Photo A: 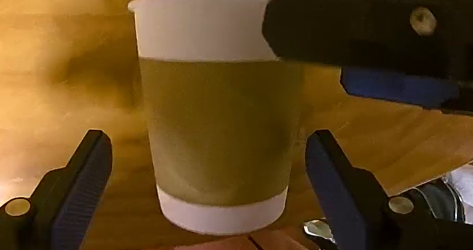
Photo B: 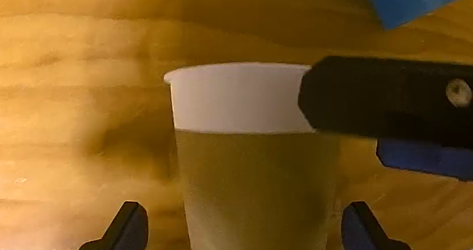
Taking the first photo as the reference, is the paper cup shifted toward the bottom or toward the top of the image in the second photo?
toward the bottom
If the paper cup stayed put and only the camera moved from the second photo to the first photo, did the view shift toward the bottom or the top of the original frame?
the bottom
